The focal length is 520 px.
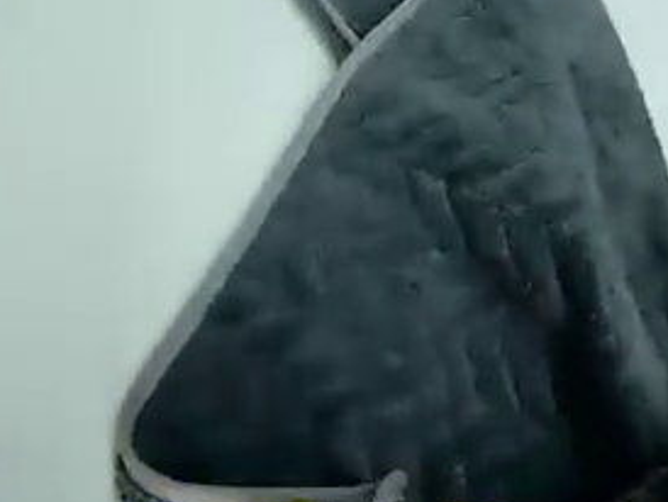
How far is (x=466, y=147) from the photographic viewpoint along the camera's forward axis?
0.641 feet

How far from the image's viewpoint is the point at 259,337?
16.8 centimetres

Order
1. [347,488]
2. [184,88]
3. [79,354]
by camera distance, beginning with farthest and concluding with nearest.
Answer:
[184,88] → [79,354] → [347,488]

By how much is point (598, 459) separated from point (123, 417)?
16.9 centimetres

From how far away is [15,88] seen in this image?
19.9 centimetres

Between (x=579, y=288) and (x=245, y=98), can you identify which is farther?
(x=245, y=98)

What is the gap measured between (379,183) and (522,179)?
5.6 cm

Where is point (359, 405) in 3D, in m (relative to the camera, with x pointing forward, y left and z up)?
(0.162, -0.008, -0.050)

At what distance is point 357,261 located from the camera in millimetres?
184

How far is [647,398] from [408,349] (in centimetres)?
9.3

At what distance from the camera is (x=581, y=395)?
0.167 m

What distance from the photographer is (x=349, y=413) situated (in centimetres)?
16.0

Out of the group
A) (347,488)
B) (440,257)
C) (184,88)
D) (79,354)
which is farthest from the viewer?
(184,88)

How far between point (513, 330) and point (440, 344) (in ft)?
0.098

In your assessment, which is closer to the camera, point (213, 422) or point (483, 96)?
point (213, 422)

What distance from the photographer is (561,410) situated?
0.169 meters

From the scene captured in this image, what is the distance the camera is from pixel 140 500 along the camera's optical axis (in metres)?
0.125

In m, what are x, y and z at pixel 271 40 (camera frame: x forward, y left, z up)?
(0.236, 0.032, 0.103)

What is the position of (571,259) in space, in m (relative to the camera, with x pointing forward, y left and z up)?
(0.177, -0.088, -0.003)

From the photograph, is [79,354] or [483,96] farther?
[483,96]

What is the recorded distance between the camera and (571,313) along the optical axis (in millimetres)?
174

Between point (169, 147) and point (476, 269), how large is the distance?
0.132 m

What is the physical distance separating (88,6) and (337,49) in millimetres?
136
